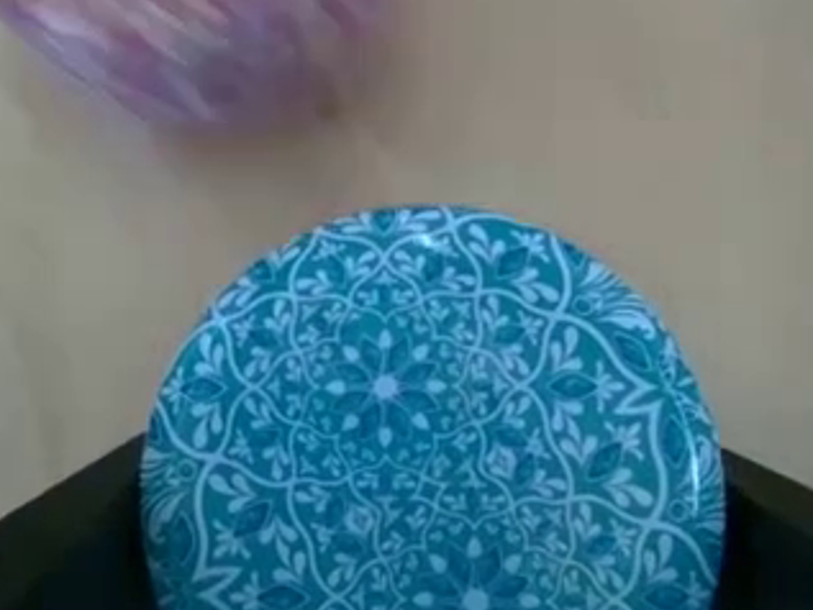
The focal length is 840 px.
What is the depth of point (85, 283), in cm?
13.4
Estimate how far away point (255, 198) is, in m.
0.132
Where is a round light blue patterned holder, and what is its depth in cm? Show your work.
Location: (434, 462)
Edges: (144, 499), (721, 499)
Span in pixels = 721 - 144 = 577 px
Real span ≈ 5.8 cm
Depth = focal length × real span / span in pixels = 840 × 5.8 / 577 = 8.4 cm
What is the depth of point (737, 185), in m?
0.123
